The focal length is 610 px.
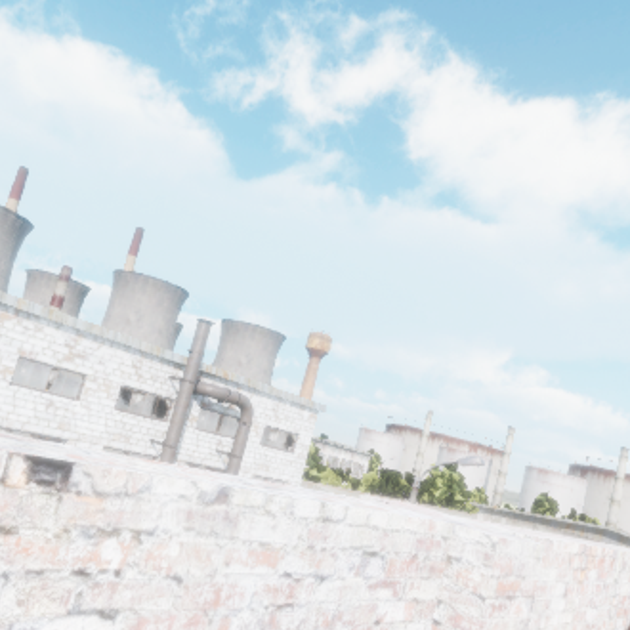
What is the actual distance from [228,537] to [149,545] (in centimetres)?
28

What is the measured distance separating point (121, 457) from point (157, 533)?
28 centimetres

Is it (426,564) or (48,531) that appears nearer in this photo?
(48,531)

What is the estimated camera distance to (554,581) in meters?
3.93

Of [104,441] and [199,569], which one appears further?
[104,441]

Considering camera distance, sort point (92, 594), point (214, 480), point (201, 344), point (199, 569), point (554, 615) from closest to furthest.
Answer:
point (92, 594) → point (199, 569) → point (214, 480) → point (554, 615) → point (201, 344)

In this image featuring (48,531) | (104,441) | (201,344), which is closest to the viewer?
(48,531)

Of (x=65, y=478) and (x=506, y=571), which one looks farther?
(x=506, y=571)

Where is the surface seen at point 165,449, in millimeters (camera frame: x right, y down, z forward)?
(-6276, 5662, 24320)

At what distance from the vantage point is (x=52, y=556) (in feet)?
4.16

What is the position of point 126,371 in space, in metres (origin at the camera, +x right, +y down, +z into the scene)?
(-7.72, 2.39, 23.86)

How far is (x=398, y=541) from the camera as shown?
2.43 metres

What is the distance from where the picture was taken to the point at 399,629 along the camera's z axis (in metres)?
2.49

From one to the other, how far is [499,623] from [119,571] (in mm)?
1992

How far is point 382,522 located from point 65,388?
1676 inches

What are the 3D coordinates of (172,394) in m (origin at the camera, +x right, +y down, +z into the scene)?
(-6.29, 3.56, 25.76)

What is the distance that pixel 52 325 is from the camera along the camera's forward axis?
69.7ft

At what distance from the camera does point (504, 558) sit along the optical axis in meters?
2.75

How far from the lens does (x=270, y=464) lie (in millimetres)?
30976

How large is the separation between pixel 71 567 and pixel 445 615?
1.92 m

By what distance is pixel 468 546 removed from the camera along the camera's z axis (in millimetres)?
2728

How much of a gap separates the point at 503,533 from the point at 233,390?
26176 millimetres

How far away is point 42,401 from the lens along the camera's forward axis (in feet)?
69.1
